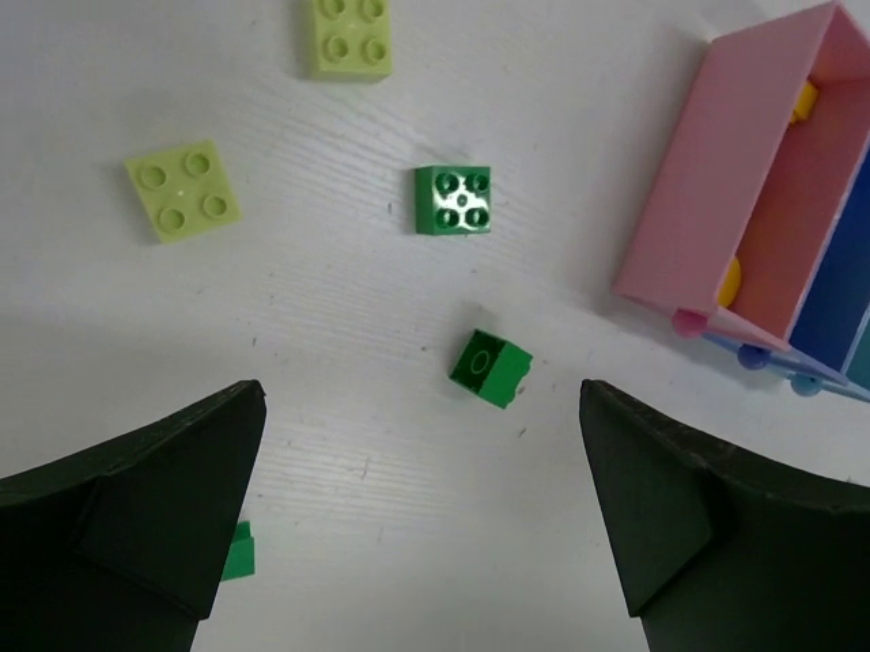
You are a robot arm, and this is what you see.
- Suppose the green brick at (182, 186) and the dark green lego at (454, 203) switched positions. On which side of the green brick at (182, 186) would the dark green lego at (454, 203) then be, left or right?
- Left.
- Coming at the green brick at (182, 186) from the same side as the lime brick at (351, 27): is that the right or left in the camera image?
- Right.
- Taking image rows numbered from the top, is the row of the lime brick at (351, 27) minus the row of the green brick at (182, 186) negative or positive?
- Negative.
